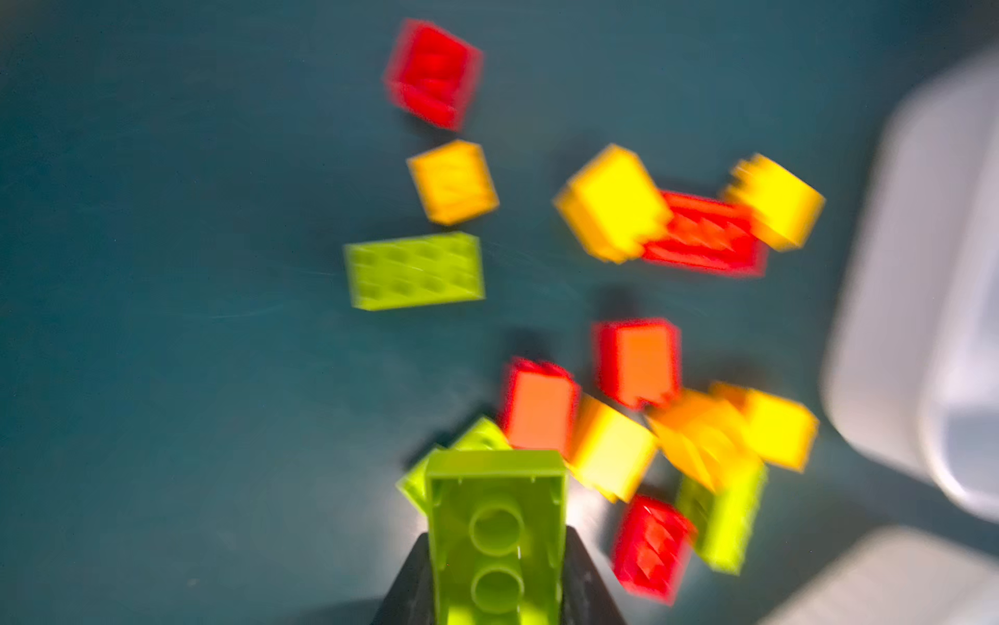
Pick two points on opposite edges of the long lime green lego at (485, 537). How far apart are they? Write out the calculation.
True span: about 3.1 cm
Edge pixels: (429, 537), (564, 537)
Span in pixels = 564 - 429 = 135 px
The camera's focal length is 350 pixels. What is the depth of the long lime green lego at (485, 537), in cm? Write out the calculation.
Depth = focal length * true span / span in pixels = 350 * 3.1 / 135 = 8.0 cm
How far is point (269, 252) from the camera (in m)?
0.197
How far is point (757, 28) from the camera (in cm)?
21.7
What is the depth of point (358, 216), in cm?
20.1
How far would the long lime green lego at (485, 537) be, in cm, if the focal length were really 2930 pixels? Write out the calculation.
Depth = focal length * true span / span in pixels = 2930 * 3.1 / 135 = 67.3 cm
